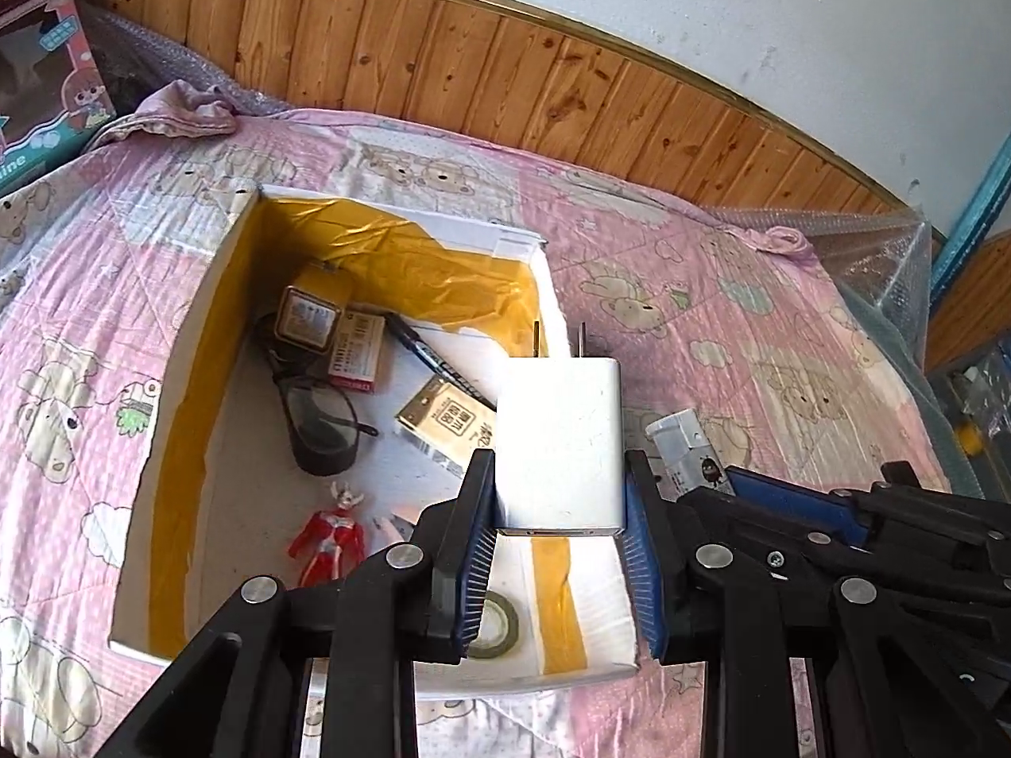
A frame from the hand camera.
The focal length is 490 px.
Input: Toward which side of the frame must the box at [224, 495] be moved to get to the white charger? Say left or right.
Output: right
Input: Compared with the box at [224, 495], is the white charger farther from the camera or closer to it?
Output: closer
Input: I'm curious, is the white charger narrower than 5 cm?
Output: yes
